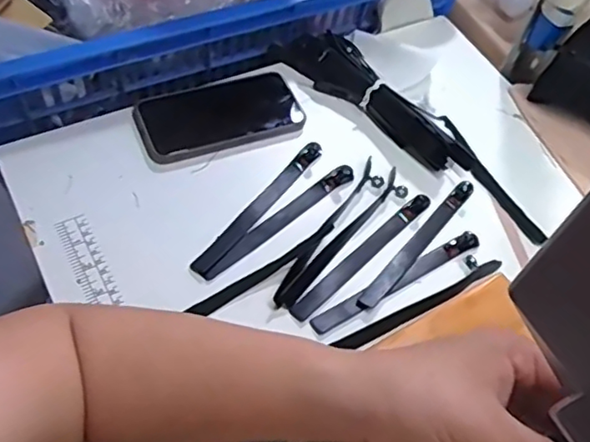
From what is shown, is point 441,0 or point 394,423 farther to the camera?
point 441,0

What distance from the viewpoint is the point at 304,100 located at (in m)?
0.61

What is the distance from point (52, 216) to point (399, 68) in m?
0.38

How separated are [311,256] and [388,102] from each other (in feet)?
0.62

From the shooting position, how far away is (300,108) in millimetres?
602

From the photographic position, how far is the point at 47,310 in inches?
14.43

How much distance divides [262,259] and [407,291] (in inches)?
5.01

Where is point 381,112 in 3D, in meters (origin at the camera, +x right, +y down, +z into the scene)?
(0.087, -0.110, 0.606)

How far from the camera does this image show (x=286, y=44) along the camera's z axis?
0.66 meters

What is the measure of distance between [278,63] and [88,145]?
8.60 inches

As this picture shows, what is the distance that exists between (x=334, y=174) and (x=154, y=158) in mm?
166

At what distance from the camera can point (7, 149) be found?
52.8 cm

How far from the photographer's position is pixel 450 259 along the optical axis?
543 mm

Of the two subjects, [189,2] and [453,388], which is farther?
[189,2]

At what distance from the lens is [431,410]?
0.27 meters

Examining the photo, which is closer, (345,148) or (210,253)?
(210,253)

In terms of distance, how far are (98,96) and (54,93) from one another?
0.166 feet

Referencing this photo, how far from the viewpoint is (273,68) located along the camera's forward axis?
633 millimetres

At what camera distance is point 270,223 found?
1.753ft

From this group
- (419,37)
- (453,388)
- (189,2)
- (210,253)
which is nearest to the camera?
(453,388)

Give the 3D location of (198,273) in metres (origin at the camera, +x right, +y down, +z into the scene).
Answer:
(-0.080, 0.044, 0.492)

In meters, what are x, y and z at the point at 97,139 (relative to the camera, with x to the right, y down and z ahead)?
(-0.183, -0.075, 0.549)

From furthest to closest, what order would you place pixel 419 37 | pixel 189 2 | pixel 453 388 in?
1. pixel 419 37
2. pixel 189 2
3. pixel 453 388
